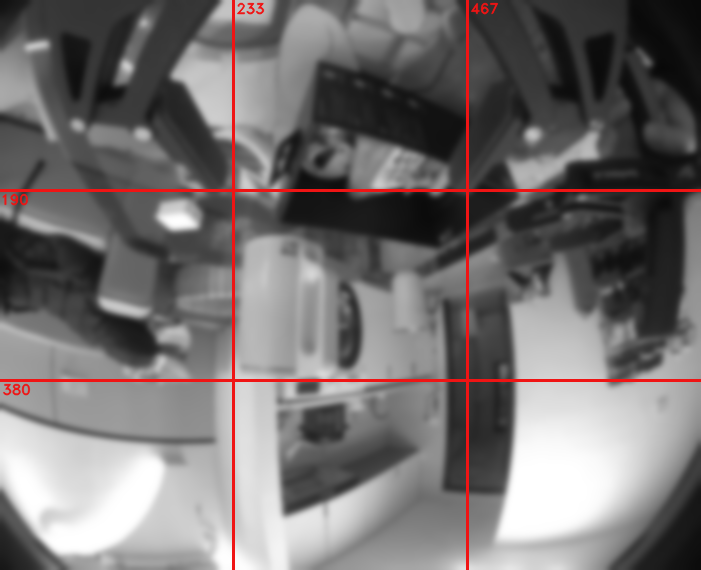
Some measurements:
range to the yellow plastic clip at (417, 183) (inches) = 9
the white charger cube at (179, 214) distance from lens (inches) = 12
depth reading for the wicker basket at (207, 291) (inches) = 34
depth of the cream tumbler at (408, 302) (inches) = 22
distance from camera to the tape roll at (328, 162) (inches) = 9
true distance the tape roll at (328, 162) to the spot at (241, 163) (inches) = 4
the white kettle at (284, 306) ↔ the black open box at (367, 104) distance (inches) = 12
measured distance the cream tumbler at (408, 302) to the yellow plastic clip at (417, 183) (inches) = 14
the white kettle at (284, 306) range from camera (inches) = 15
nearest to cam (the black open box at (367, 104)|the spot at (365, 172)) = black open box at (367, 104)
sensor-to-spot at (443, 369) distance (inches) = 92
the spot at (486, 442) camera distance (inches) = 130
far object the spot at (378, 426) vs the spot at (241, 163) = spot at (378, 426)
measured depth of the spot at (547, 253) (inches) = 45
